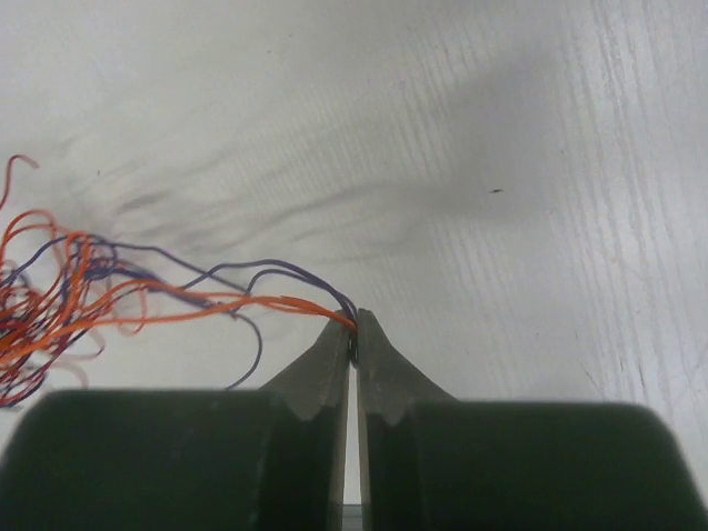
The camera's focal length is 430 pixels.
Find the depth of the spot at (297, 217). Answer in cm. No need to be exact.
About 23 cm from the camera.
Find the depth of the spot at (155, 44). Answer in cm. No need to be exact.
About 22 cm from the camera.
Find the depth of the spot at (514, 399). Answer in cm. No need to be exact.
About 22 cm from the camera.
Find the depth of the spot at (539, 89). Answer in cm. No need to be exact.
About 17 cm from the camera.
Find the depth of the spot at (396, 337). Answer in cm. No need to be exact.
About 24 cm from the camera.
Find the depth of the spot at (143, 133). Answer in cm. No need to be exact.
About 24 cm from the camera.
